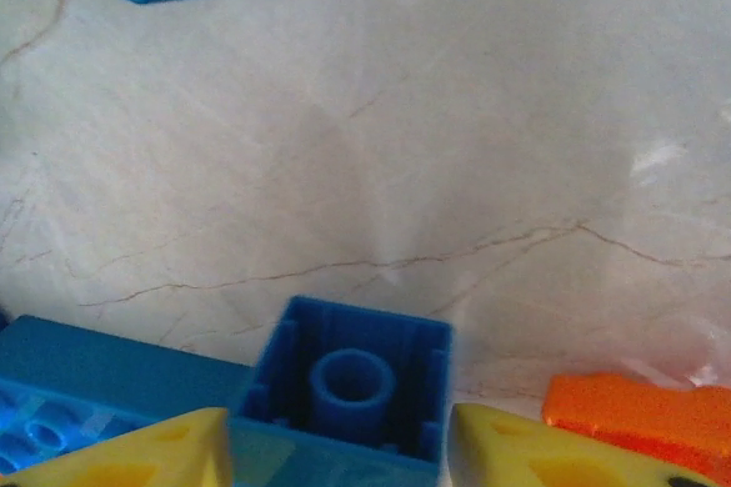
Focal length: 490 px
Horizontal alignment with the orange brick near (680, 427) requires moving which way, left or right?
Right.

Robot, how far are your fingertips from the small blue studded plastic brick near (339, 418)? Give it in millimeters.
17 mm.

